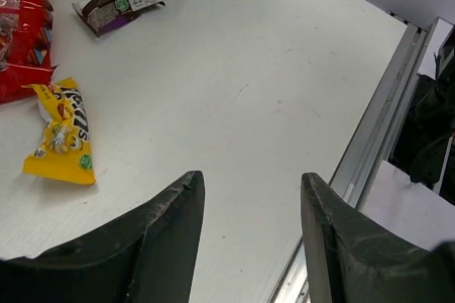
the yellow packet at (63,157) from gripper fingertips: 0.29 m.
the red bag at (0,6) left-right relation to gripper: Left.
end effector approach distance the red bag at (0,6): 0.30 m.
